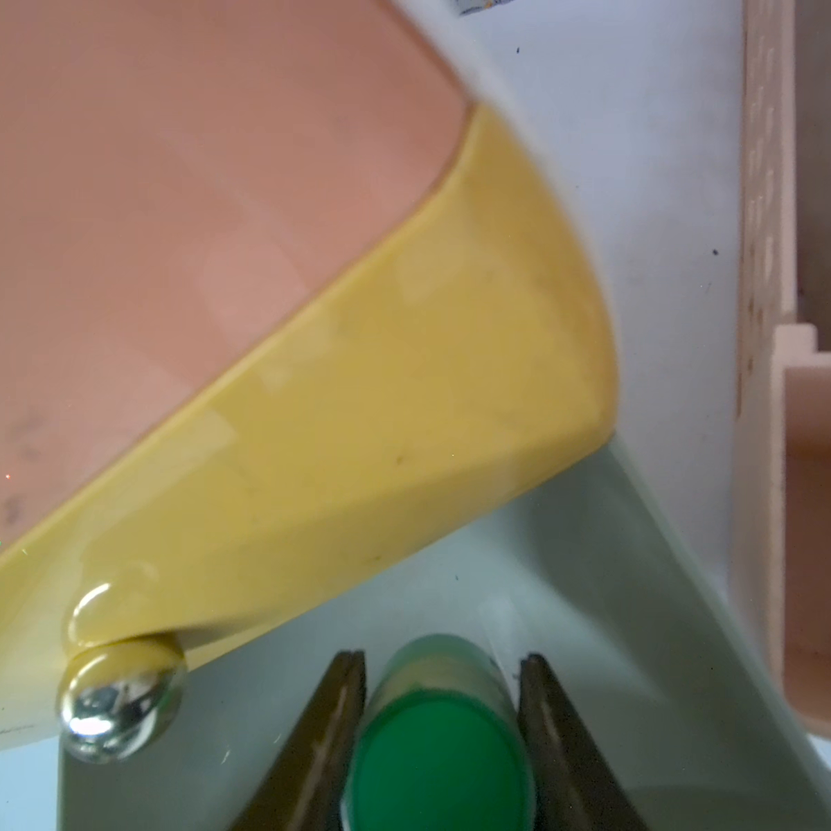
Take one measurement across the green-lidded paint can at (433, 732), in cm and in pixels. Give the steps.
Real size ≈ 2.5 cm
Edge pixels: (356, 732), (520, 732)
Apparent size = 520 - 356 = 164 px
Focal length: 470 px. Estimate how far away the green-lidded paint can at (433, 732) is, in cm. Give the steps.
Depth = focal length × real size / apparent size = 470 × 2.5 / 164 = 7.2 cm
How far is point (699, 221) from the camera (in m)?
0.202
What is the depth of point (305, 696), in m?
0.223
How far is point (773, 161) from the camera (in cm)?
12.5
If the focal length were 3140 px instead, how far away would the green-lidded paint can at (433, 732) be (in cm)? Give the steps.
Depth = focal length × real size / apparent size = 3140 × 2.5 / 164 = 47.9 cm
